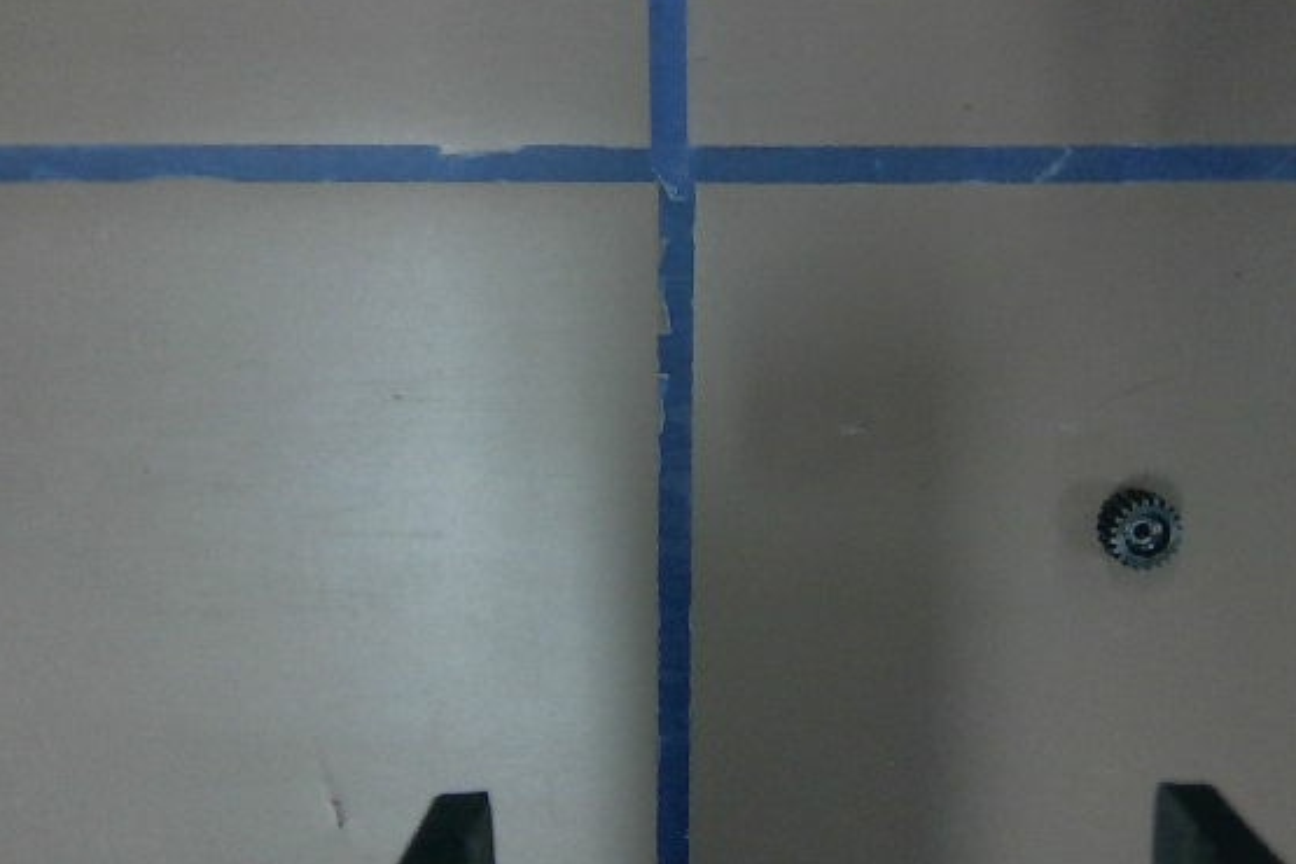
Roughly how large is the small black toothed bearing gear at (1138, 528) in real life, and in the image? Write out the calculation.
Real size ≈ 2.3 cm
Opposite edges: (1109, 499), (1169, 558)
Size in the image = √((1169 − 1109)² + (558 − 499)²) = 84 px
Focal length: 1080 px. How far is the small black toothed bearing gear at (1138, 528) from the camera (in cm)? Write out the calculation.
Distance from the camera = focal length × real size / size in the image = 1080 × 2.3 / 84 = 29.6 cm
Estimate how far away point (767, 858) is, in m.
0.34
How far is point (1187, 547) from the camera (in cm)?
31.7
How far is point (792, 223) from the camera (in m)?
0.30
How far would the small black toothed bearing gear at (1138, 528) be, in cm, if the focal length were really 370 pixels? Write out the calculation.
Distance from the camera = focal length × real size / size in the image = 370 × 2.3 / 84 = 10.1 cm
